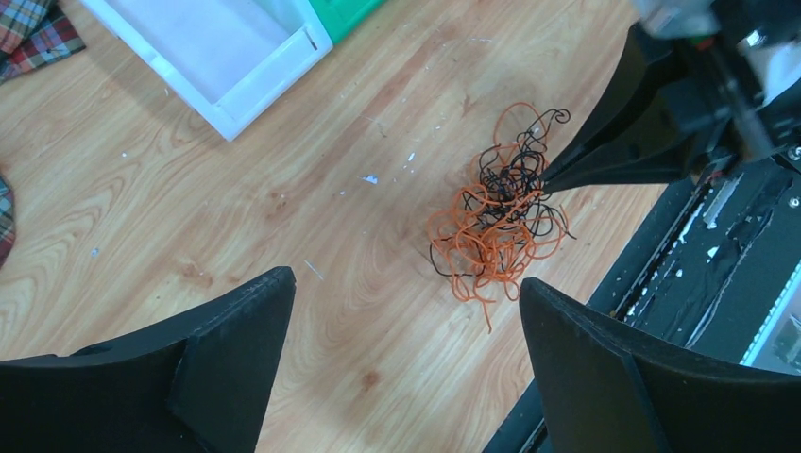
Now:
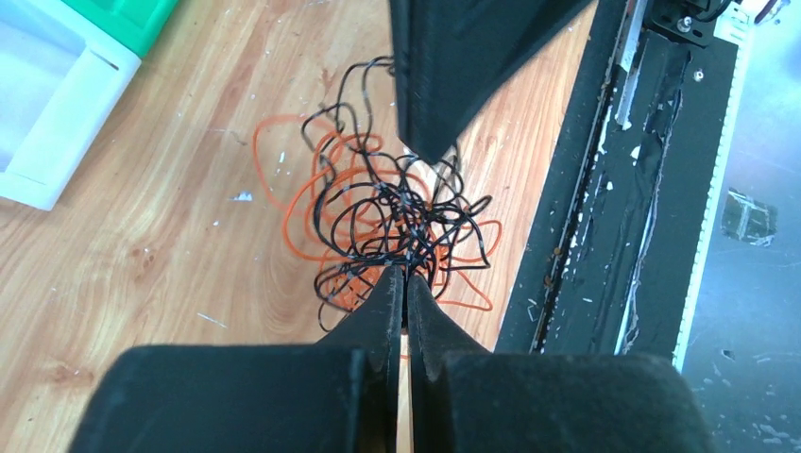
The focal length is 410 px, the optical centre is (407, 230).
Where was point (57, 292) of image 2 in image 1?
[207, 205]
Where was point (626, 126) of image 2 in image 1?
[711, 226]
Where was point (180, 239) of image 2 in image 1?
[311, 196]
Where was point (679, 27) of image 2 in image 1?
[789, 154]
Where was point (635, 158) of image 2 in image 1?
[710, 256]
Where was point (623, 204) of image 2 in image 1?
[687, 293]
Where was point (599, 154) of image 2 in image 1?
[678, 242]
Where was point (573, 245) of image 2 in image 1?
[630, 314]
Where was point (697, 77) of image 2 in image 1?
[792, 204]
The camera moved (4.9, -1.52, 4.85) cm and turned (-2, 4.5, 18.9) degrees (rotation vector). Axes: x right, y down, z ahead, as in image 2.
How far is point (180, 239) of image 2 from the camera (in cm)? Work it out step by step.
In image 1: (311, 196)
Lens distortion: small
Without the rotation = (311, 196) rotated by (2, -4.5, -18.9) degrees = (268, 220)
Disparity in x = 268 - 180 = 88 px
Pixels from centre = 268 - 407 = -139 px
Depth = (focal length × move right - pixels from centre × move ahead) / disparity = (410 × 4.9 - (-139) × 4.85) / 88 = (2009 - (-674.15)) / 88 = 2683.15 / 88 = 30.5 cm
